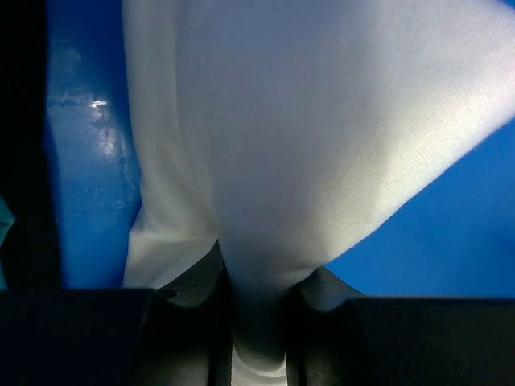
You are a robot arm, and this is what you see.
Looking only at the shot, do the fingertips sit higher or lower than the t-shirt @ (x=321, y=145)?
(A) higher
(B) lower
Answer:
(B) lower
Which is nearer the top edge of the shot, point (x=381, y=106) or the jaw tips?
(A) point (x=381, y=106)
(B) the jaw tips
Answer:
(A) point (x=381, y=106)
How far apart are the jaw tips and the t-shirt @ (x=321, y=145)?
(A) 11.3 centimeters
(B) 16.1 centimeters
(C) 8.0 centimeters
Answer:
(C) 8.0 centimeters
